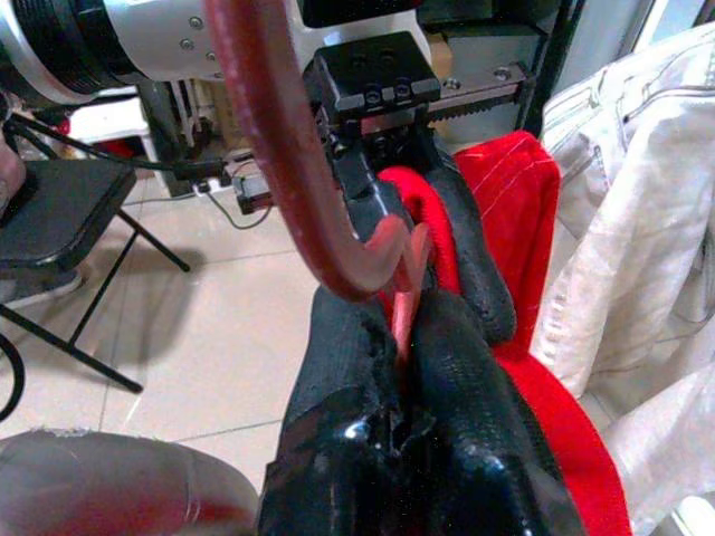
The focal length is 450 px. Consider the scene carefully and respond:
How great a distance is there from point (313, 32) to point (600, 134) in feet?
1.55

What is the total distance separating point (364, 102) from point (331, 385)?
0.338 ft

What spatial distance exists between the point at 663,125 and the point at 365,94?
1.335ft

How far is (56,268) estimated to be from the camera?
0.81 m

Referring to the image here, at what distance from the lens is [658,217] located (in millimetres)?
478

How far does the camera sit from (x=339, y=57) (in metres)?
0.14

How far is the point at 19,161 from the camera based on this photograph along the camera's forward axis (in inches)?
37.21

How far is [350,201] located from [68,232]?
2.876 feet

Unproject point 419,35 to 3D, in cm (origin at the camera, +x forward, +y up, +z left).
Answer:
(16.9, 8.5, -2.4)

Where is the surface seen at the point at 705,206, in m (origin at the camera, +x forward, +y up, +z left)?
(0.511, 0.064, -0.402)

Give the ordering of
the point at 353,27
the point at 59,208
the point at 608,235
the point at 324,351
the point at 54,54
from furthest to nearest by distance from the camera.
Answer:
the point at 59,208 > the point at 608,235 > the point at 54,54 > the point at 353,27 > the point at 324,351

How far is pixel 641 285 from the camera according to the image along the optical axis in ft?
1.72

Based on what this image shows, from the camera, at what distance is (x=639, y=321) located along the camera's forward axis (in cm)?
54.6

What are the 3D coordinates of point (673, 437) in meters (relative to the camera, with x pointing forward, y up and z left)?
(0.543, -0.213, -0.387)

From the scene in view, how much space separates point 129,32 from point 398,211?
5.98 inches

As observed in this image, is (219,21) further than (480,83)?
No

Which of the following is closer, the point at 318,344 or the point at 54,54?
the point at 318,344

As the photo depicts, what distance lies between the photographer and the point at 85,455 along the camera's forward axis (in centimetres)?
30.7

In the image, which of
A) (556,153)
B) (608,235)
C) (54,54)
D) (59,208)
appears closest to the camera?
(54,54)

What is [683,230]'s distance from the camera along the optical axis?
51.3 cm

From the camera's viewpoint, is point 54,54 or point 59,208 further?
point 59,208

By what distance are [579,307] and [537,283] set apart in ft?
1.14

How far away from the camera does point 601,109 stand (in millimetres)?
524
